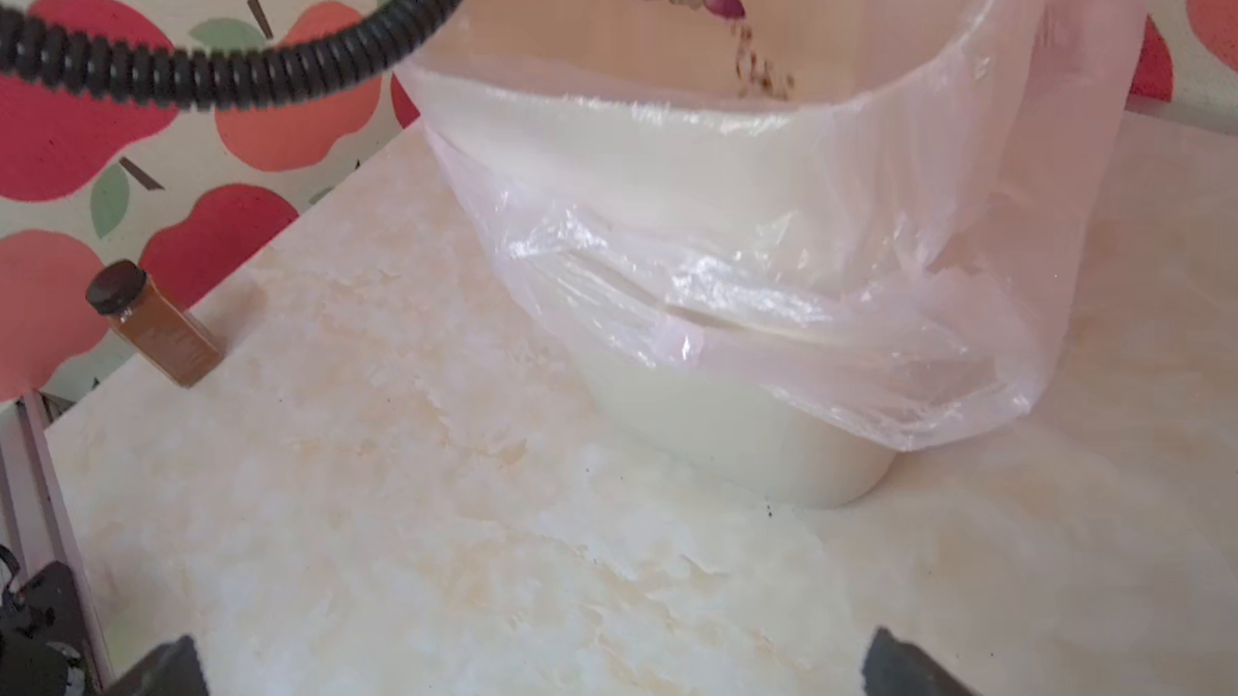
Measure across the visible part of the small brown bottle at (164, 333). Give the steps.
Physical span ≈ 11.2 cm
Edge pixels: (99, 273), (207, 373)
Span in pixels = √((207 - 99)² + (373 - 273)²) = 147 px
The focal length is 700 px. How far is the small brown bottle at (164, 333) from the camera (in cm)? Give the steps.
Distance from the camera = focal length × physical span / span in pixels = 700 × 11.2 / 147 = 53.3 cm
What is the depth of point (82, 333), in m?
0.678
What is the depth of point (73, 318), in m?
0.668
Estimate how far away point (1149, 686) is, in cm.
28.9
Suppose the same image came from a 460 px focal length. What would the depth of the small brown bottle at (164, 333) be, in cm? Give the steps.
Distance from the camera = focal length × physical span / span in pixels = 460 × 11.2 / 147 = 35.0 cm
